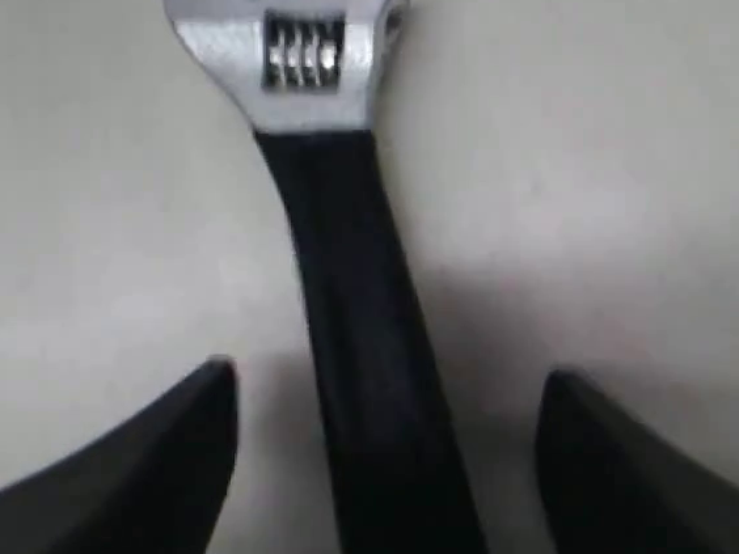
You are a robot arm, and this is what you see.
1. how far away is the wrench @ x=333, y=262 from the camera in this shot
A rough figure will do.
11 cm
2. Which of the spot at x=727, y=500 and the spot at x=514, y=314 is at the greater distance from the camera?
The spot at x=514, y=314
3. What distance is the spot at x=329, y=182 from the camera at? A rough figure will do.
11 cm
